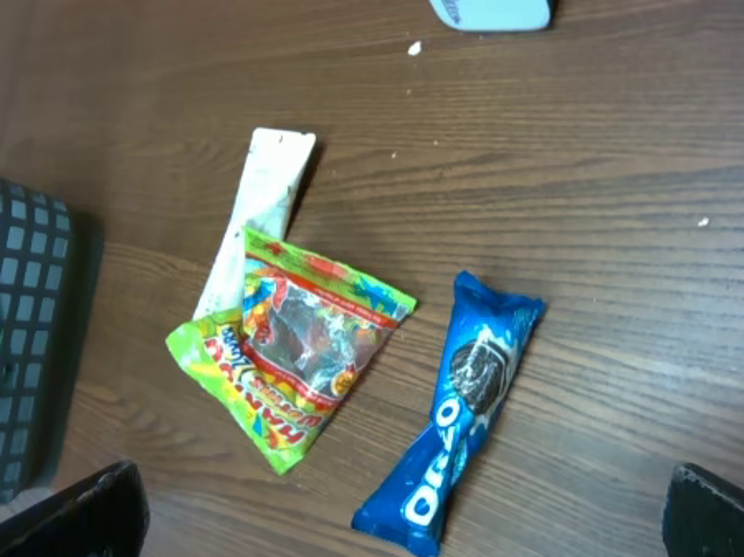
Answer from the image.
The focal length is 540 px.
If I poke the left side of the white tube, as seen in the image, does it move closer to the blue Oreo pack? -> yes
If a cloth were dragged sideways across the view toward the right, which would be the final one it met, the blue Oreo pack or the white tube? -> the blue Oreo pack
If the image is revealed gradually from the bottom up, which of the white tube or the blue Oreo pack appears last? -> the white tube
